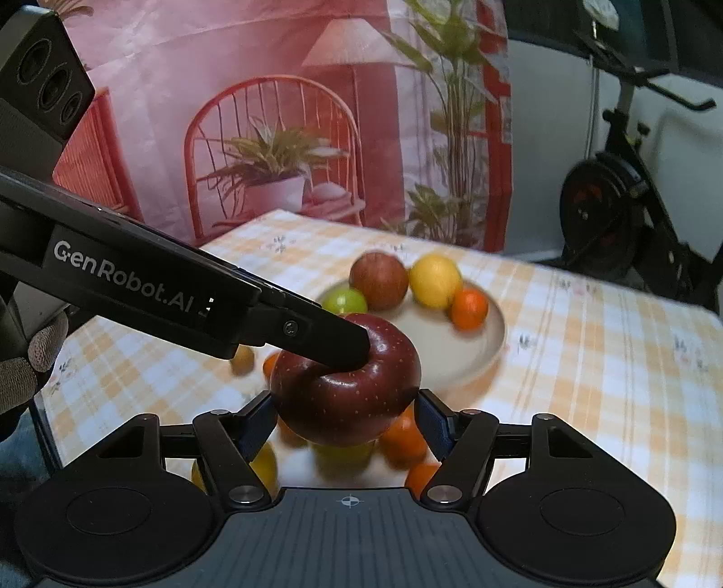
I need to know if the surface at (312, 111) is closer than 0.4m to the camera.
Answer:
no
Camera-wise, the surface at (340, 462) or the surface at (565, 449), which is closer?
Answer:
the surface at (565, 449)
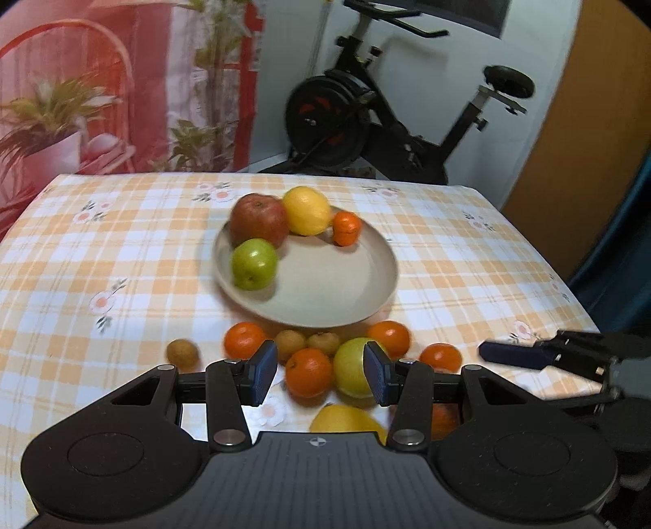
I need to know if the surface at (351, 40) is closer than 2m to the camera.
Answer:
yes
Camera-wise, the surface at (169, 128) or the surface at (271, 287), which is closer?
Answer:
the surface at (271, 287)
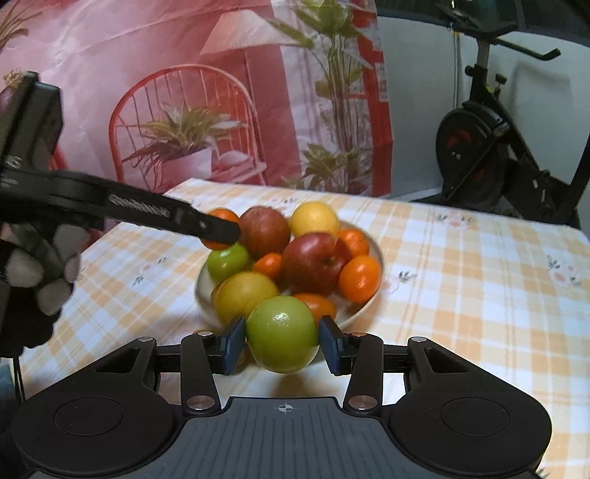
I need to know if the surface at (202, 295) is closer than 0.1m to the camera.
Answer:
no
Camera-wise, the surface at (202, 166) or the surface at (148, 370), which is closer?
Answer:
the surface at (148, 370)
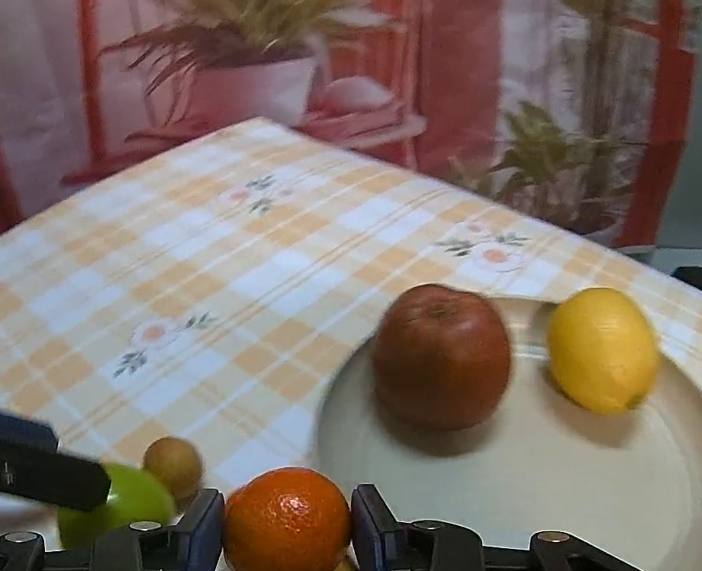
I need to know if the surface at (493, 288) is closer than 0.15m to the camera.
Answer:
no
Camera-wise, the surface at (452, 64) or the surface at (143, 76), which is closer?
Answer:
the surface at (143, 76)
